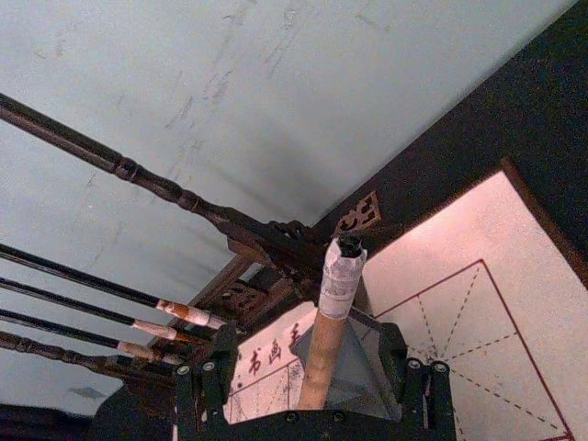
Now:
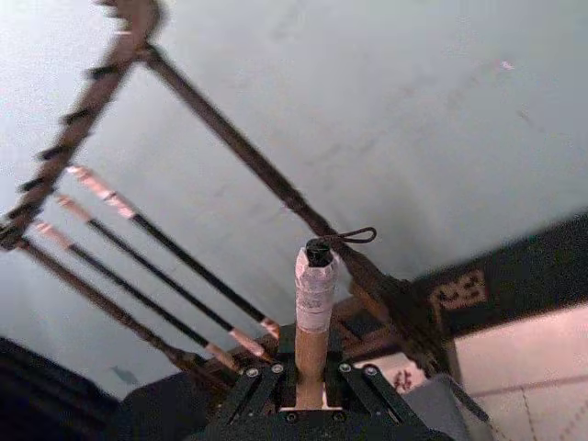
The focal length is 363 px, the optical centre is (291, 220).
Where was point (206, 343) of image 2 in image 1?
[116, 343]
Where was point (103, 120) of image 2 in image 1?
out of view
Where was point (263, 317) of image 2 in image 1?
[157, 300]
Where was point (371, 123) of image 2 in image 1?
[214, 64]
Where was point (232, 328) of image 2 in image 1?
[134, 320]
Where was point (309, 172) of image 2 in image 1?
[172, 135]
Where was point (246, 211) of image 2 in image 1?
[127, 195]
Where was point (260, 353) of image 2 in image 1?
[173, 336]
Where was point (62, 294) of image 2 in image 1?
out of view
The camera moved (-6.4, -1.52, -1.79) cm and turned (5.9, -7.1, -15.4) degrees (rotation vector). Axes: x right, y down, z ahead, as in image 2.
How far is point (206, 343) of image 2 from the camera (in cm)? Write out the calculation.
Match in image 1: (116, 343)
Lens distortion: small
Corrected for the turn = (116, 343) rotated by (-5.9, 7.1, 15.4) degrees = (133, 333)
Shift in x = 133 - 206 = -73 px
Pixels from centre = 133 - 291 = -158 px
Depth = (focal length × move right - pixels from centre × move ahead) / shift = (363 × (-6.4) - (-158) × (-1.79)) / (-73) = (-2323.2 - 282.82) / (-73) = -2606.02 / (-73) = 35.7 cm
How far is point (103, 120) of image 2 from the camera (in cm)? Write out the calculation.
Match in image 1: out of view, so can't triangulate
Depth ≈ 37.8 cm
